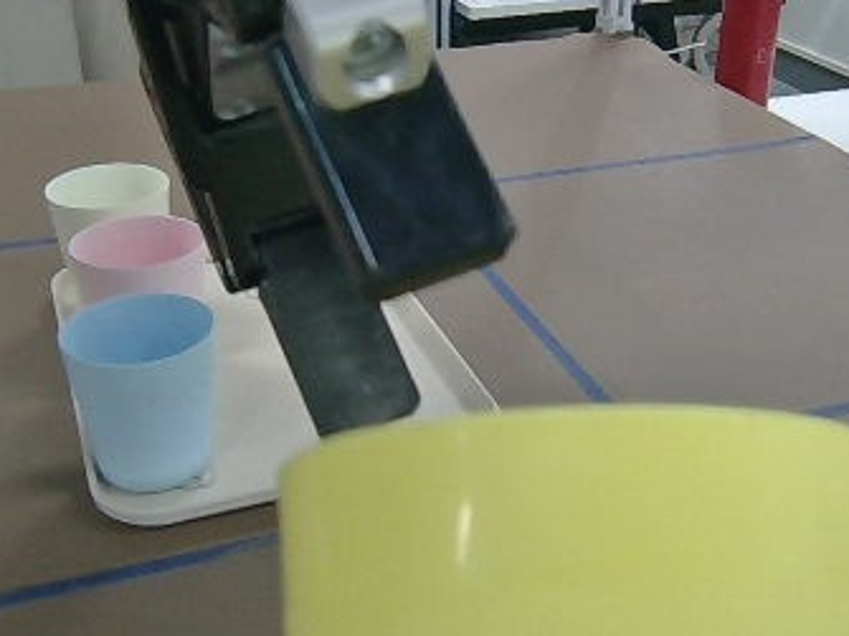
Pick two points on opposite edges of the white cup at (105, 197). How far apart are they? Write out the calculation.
Actual size ≈ 8.0 cm
Endpoints: (51, 224), (160, 171)
Size in the image = √((160 - 51)² + (224 - 171)²) = 121 px
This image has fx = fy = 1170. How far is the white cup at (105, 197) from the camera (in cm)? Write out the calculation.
Depth = focal length × actual size / size in the image = 1170 × 8.0 / 121 = 77.4 cm
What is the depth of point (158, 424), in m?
0.58
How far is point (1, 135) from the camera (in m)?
1.08
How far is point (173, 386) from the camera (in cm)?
57.2
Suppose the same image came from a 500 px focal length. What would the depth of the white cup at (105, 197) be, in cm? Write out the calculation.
Depth = focal length × actual size / size in the image = 500 × 8.0 / 121 = 33.1 cm
